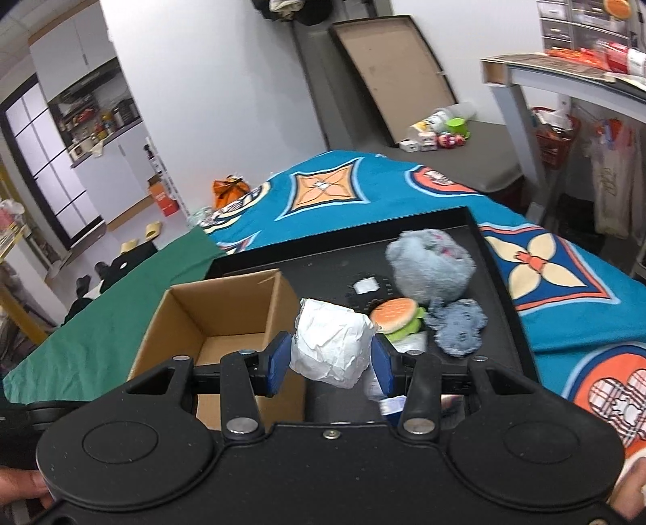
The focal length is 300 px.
Prompt: How wide is the grey plush toy at column 431, row 267, so I know how far to open the claw (cm)? A rough figure will do.
Response: About 9 cm.

Prompt: Can you tell me whether the grey plush toy at column 431, row 267 or the green sheet at column 86, row 358 is closer to the camera?
Response: the grey plush toy

